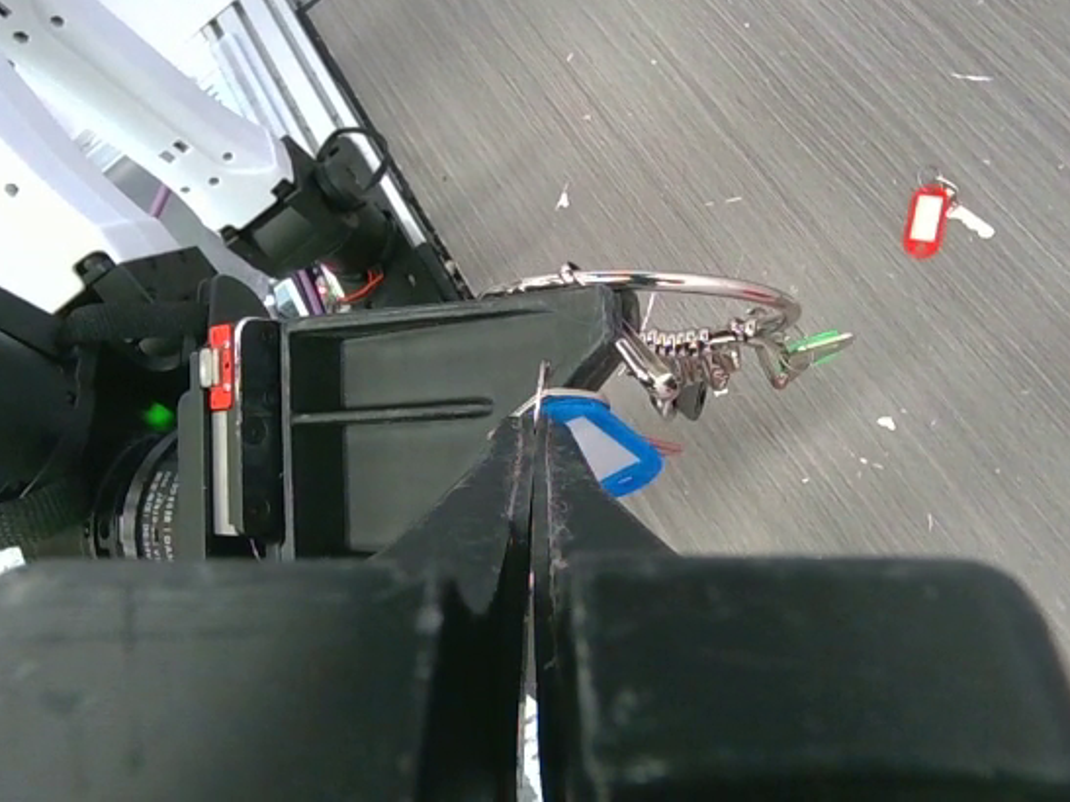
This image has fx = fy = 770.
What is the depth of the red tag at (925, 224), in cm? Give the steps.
Physical size ~ 5.0 cm
Endpoints: (917, 256), (936, 185)
Size in pixels = sqrt((936 - 917)**2 + (256 - 185)**2) = 73 px
Depth = focal length * physical size / size in pixels = 770 * 5.0 / 73 = 52.7 cm
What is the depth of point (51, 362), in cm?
22.3
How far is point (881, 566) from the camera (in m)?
0.035
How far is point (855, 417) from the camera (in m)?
0.498
